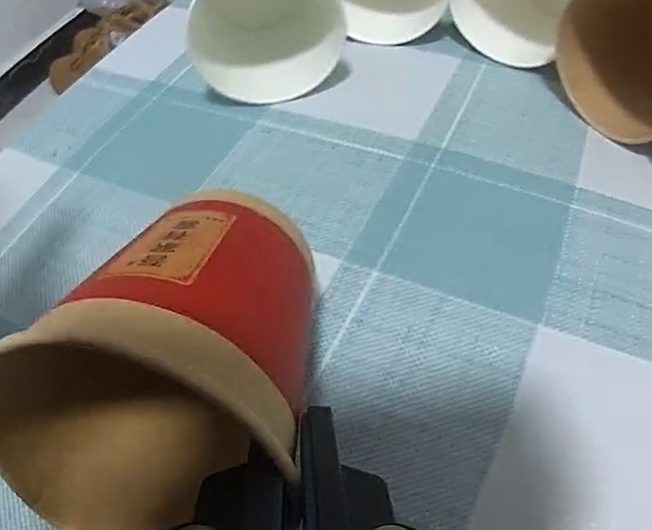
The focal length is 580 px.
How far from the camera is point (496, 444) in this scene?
0.145m

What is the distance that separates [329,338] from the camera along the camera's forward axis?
0.171 m

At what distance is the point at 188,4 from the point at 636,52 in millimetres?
253

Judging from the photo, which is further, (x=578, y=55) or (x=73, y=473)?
(x=578, y=55)

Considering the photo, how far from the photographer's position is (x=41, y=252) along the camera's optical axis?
202 millimetres

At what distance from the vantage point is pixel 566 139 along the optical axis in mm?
222

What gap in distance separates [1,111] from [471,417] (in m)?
1.101

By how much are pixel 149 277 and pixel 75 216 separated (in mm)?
118

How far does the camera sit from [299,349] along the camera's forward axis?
13.4 centimetres

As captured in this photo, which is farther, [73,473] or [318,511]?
[73,473]

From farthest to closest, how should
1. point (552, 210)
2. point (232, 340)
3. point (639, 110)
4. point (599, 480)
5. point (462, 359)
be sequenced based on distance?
point (639, 110), point (552, 210), point (462, 359), point (599, 480), point (232, 340)

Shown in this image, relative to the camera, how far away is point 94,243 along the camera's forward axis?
0.666 feet

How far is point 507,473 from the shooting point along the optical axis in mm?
140

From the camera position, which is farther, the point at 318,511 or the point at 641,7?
the point at 641,7

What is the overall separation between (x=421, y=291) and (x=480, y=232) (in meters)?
0.033

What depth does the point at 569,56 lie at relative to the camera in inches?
8.98

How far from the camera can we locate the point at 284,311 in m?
0.132

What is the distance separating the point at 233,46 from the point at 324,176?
0.249 feet

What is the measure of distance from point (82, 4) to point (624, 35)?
1.147 m

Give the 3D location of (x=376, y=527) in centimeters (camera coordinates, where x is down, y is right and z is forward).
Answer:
(3.8, 0.8, 8.0)

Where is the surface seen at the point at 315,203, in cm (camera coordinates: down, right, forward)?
(-2.2, -0.4, 20.8)

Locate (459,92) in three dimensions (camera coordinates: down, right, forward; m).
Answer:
(-0.076, 0.060, 0.247)

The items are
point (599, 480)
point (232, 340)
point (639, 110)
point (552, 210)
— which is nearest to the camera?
point (232, 340)
